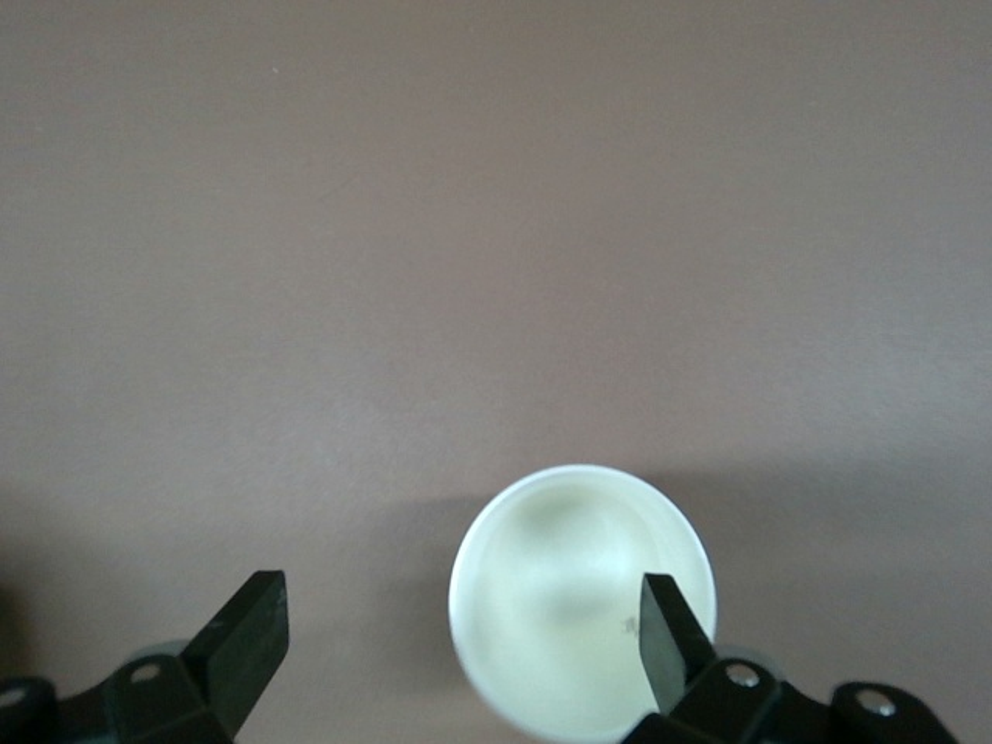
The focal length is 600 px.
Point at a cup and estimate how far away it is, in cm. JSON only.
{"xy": [555, 557], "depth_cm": 21.7}
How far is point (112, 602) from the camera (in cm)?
26.0
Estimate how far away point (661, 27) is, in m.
0.288
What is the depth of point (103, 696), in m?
0.103
